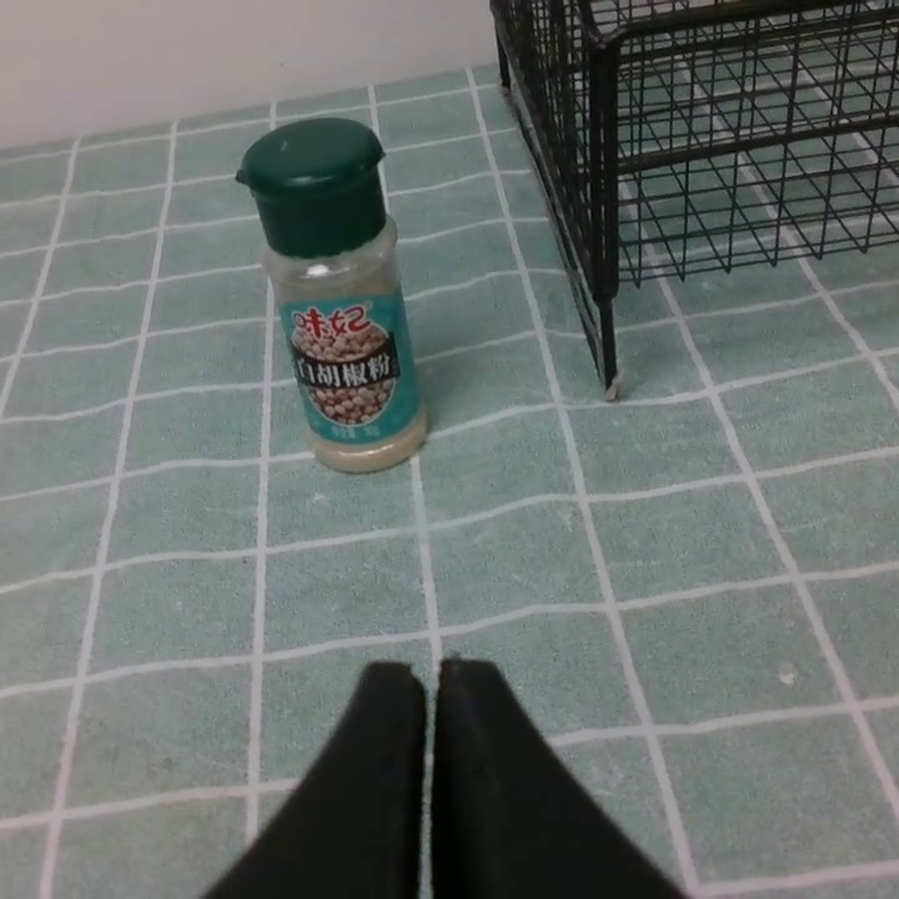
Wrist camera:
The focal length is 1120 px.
Suppose the jar gets flicked horizontally so it crosses the whole picture before leaving. Does it go left or right?
1. right
2. left
Answer: 1.
If someone looks at a mirrored copy of this photo, which side, right or left, should they search for the jar?
1. right
2. left
Answer: 1.
